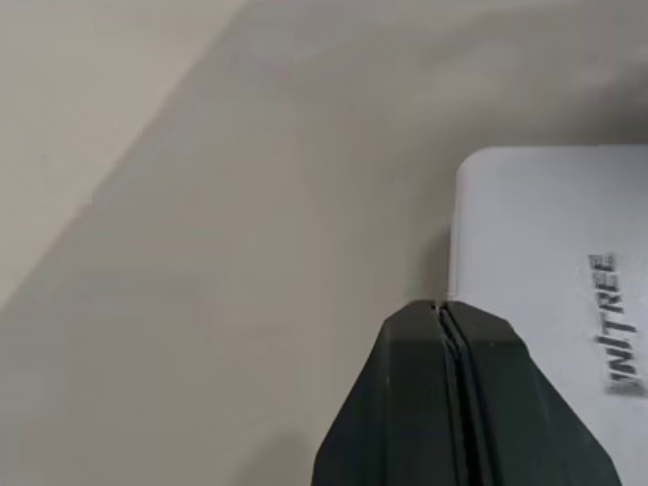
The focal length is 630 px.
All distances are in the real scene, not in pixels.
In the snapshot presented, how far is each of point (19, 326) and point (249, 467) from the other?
0.115 meters

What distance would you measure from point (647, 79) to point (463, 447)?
0.302 metres

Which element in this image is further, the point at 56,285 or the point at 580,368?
the point at 56,285

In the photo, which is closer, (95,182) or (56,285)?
(56,285)

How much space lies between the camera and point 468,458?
0.062 meters

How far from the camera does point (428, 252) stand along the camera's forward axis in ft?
0.736

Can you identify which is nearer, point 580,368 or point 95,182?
point 580,368

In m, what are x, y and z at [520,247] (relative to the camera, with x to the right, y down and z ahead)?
(0.057, 0.001, 0.177)

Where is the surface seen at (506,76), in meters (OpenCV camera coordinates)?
(0.095, -0.087, 0.326)

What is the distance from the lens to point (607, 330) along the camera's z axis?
148mm

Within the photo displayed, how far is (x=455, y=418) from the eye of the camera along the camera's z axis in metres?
0.065

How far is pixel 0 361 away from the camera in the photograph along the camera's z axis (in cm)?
22.6

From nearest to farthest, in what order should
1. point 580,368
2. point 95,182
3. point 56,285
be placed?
point 580,368 < point 56,285 < point 95,182

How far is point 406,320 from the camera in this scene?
0.268 ft

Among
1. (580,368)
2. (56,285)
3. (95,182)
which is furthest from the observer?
(95,182)

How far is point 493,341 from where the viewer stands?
0.074 m

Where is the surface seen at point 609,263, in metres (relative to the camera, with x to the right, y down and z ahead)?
(0.080, 0.006, 0.167)

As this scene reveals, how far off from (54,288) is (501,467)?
227 millimetres

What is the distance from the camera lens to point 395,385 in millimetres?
68

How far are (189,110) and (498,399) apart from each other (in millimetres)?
309

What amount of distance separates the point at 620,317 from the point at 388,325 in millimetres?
97

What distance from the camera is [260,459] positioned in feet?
0.567

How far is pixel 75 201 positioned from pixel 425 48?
206 millimetres
